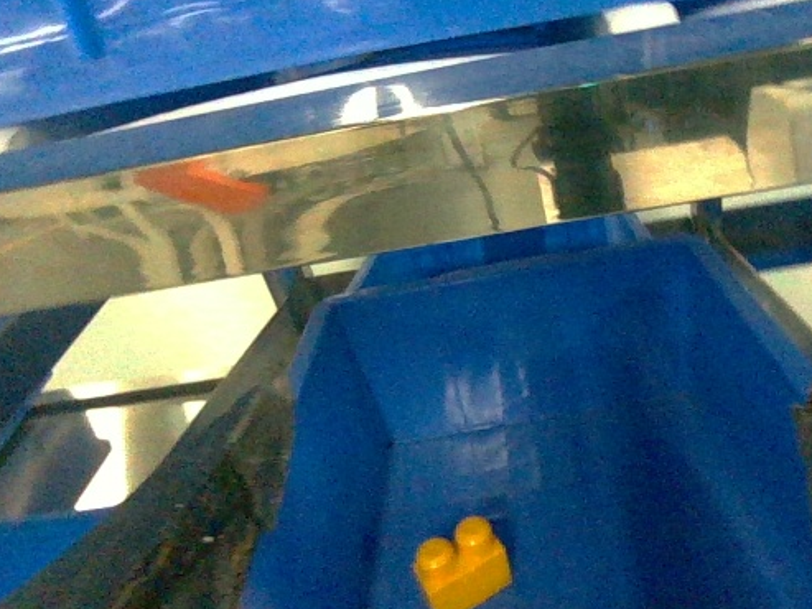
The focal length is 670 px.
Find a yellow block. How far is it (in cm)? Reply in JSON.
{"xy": [463, 568], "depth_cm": 47.1}
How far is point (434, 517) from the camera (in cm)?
57.7
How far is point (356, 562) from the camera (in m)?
0.522
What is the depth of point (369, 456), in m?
0.612
